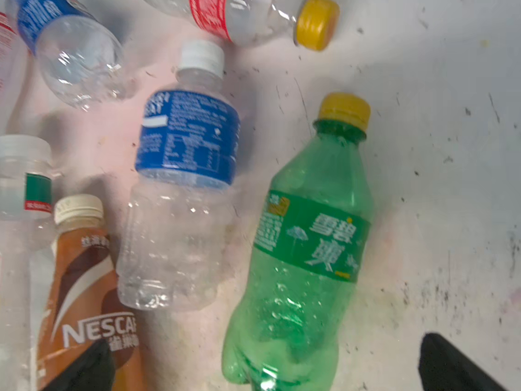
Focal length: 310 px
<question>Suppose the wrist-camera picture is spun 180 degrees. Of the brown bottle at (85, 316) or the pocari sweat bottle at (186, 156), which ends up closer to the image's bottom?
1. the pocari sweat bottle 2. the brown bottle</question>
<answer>1.</answer>
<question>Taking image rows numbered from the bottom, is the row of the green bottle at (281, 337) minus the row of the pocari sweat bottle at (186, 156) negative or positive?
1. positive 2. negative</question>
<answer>2.</answer>
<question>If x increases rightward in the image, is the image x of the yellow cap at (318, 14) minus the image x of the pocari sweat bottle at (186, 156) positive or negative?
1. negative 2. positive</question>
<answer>2.</answer>
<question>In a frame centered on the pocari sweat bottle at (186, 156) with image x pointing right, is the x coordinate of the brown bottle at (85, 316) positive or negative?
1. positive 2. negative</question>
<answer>2.</answer>
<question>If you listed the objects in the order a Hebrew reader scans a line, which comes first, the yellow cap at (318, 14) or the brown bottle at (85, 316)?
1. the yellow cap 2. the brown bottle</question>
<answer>1.</answer>
